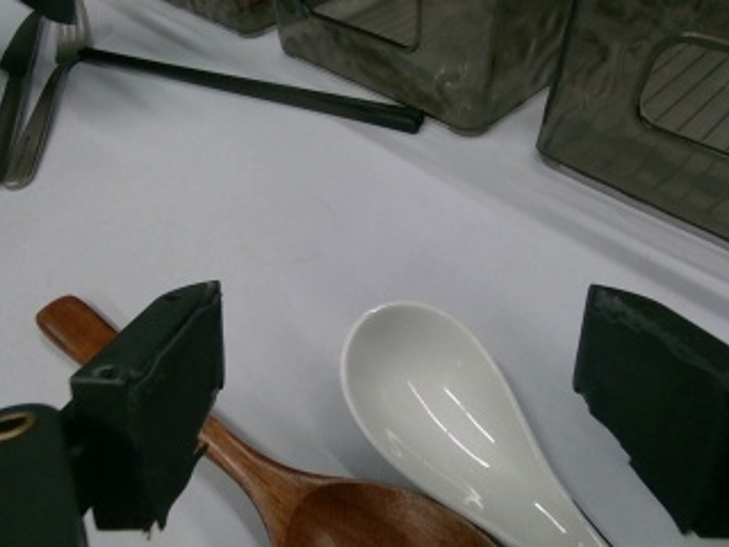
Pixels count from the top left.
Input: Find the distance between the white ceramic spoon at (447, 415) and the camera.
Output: Maybe 5.2 inches.
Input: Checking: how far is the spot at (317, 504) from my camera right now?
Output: Looks like 4.7 inches.
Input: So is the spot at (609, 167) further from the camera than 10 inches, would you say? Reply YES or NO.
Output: NO
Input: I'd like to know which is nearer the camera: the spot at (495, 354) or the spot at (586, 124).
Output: That would be the spot at (495, 354).
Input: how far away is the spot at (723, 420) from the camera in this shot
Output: 2.6 inches from the camera.
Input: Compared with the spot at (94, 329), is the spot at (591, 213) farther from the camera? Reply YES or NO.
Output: YES
